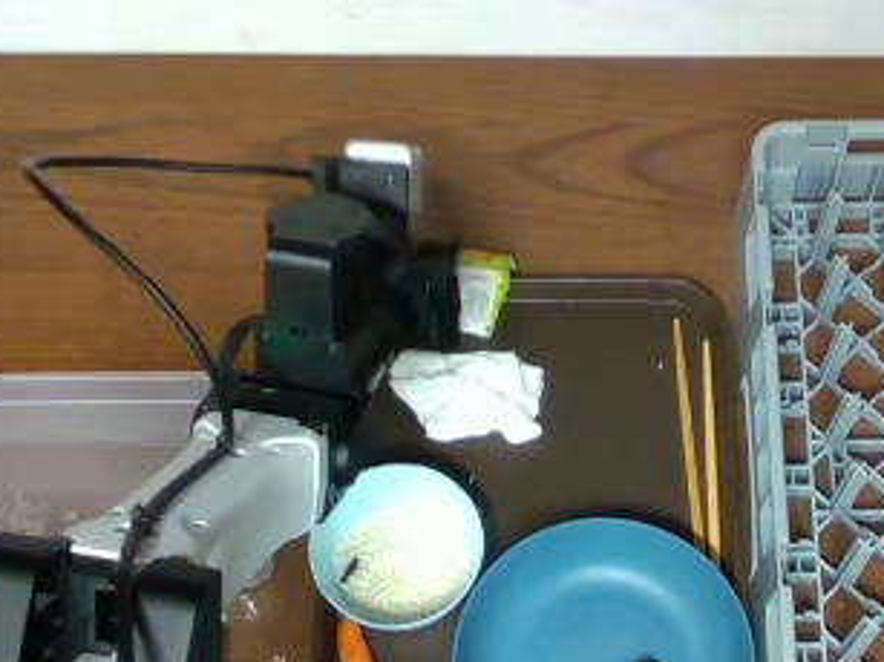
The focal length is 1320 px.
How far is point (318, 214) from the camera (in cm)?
70.1
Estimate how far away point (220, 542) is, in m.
0.554
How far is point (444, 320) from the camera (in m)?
0.819
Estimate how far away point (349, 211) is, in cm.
70.7
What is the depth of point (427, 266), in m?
0.797
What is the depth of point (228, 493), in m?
0.577
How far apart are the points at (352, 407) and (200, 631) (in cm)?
25.4
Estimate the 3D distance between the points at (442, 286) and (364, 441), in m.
0.132
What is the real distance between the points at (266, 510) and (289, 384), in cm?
12.9
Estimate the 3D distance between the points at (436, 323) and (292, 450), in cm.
21.1
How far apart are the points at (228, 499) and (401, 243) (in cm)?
29.0
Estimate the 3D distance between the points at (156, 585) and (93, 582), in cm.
3.8
